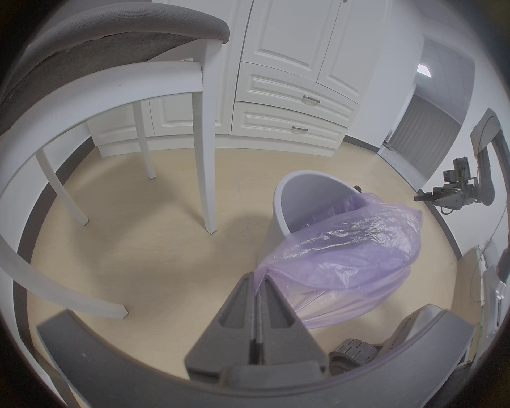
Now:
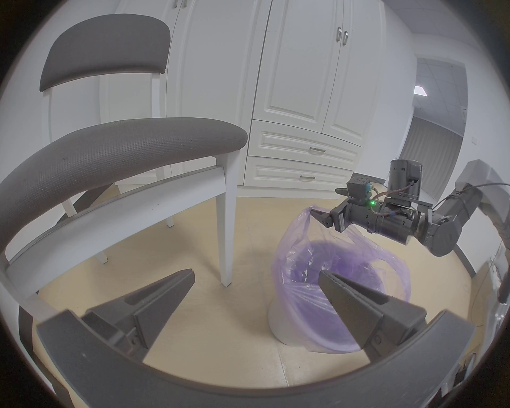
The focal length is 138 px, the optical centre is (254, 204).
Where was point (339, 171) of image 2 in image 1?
[333, 126]
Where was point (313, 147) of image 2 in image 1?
[307, 96]
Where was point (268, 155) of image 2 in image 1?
[258, 101]
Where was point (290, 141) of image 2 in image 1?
[282, 87]
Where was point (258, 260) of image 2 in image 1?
[246, 206]
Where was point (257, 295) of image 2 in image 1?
[245, 242]
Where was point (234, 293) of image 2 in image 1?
[220, 240]
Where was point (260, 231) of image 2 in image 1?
[248, 179]
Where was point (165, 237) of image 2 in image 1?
[146, 189]
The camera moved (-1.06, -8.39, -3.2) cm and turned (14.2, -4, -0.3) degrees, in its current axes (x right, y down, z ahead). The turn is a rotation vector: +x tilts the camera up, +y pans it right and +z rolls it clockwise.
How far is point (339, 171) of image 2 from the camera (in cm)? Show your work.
In image 1: (333, 126)
Lens distortion: too large to triangulate
Depth ≈ 84.6 cm
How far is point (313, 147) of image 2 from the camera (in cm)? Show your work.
In image 1: (307, 96)
Lens distortion: too large to triangulate
Depth ≈ 71.1 cm
